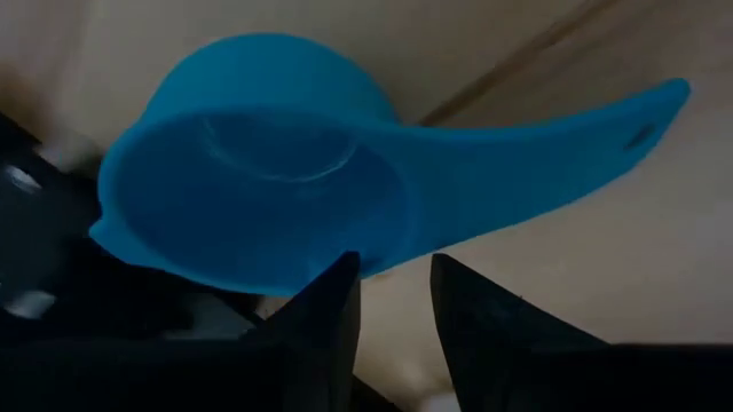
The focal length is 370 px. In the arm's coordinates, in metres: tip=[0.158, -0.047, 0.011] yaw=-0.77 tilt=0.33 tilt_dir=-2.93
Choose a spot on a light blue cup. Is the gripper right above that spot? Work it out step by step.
Light blue cup: at (263, 172)
Spot straight below the gripper: (403, 272)
Error right in the picture ~ -0.051 m
Error up in the picture ~ 0.016 m
Picture right, in the arm's axes = (cos(yaw), sin(yaw)) = (cos(-0.77), sin(-0.77)) = (0.718, -0.696)
Picture up, in the arm's axes = (-sin(yaw), cos(yaw)) = (0.696, 0.718)
Move = error right * picture right + error up * picture up = -0.051 * (0.718, -0.696) + 0.016 * (0.696, 0.718) = (-0.025, 0.047) m
New position = tip + move = (0.158, -0.047) + (-0.025, 0.047) = (0.133, 0.000) m
Distance to move = sqrt((-0.025)**2 + 0.047**2) = 0.053 m
Lined up (within 0.02 m)? 0.053 >= 0.02, so no
